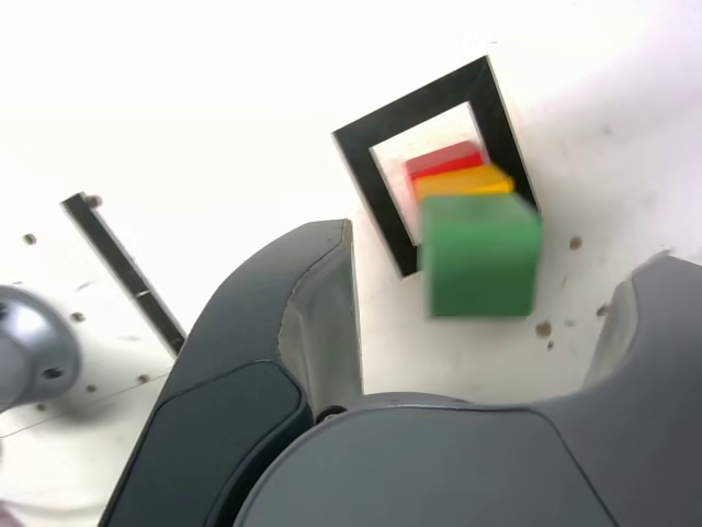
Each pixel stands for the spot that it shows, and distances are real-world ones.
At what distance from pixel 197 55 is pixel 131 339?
0.709 ft

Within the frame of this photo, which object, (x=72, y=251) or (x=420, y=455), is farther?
(x=72, y=251)

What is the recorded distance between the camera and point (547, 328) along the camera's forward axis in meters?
0.297

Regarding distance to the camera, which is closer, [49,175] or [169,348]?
[49,175]

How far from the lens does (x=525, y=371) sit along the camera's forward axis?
1.026ft

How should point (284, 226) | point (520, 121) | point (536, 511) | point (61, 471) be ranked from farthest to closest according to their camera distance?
point (61, 471)
point (284, 226)
point (520, 121)
point (536, 511)

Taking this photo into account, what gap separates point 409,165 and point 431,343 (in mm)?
133

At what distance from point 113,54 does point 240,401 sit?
26.5cm

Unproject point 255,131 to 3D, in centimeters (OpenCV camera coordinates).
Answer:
(-5.7, -8.1, 26.2)

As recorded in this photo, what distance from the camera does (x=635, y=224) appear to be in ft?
0.865

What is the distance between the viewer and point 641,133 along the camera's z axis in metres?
0.243

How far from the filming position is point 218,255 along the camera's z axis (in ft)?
0.976

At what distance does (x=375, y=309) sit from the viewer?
0.304m

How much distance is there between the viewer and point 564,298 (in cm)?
28.7

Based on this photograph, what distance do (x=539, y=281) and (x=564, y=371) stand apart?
77 mm

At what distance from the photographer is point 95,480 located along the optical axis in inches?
15.92

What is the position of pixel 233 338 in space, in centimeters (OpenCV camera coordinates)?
(-2.1, 1.4, 8.0)
